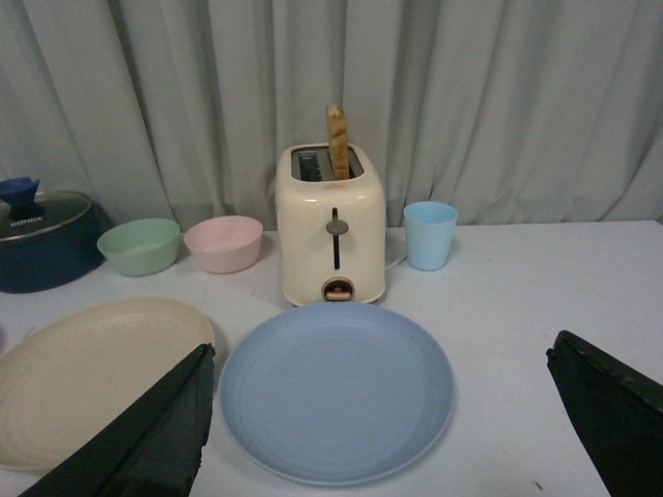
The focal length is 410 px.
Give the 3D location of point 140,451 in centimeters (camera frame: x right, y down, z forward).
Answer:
(-3.2, 3.3, 6.8)

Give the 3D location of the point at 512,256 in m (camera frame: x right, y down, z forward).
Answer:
(0.279, 0.004, 0.636)

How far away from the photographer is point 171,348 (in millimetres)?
473

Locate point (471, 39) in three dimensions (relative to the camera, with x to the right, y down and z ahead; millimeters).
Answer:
(187, -286, 547)

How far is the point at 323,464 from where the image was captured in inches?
13.52

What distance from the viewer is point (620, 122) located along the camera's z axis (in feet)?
2.050

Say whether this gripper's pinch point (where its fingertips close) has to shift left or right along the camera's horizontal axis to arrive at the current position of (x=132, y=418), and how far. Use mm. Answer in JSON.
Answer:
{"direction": "left", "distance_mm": 44}

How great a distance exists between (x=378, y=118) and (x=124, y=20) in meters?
0.366

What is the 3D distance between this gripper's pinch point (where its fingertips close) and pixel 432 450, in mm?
307

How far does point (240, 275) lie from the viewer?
0.607 m

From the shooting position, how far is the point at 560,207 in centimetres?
70.7

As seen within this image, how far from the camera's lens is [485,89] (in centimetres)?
59.3

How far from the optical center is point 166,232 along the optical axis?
66.9 centimetres

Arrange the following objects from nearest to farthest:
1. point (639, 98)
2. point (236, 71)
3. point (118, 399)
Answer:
point (118, 399)
point (236, 71)
point (639, 98)

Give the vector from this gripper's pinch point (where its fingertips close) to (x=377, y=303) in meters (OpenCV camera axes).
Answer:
(0.052, 0.043, 0.440)

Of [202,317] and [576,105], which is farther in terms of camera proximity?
[576,105]

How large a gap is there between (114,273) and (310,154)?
34.5 centimetres

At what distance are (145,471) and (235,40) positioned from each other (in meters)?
0.579

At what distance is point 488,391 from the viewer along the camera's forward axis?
0.412 metres

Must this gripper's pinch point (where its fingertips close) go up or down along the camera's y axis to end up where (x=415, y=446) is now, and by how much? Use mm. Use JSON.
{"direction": "down", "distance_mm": 142}

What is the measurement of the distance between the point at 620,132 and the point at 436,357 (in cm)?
49.6

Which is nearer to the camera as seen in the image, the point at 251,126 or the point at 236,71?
the point at 236,71

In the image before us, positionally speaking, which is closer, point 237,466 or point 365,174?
point 237,466

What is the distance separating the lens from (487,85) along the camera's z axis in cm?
59.1

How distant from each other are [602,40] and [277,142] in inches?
18.65

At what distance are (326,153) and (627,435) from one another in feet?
1.791

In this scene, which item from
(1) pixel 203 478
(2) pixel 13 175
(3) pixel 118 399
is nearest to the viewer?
(1) pixel 203 478
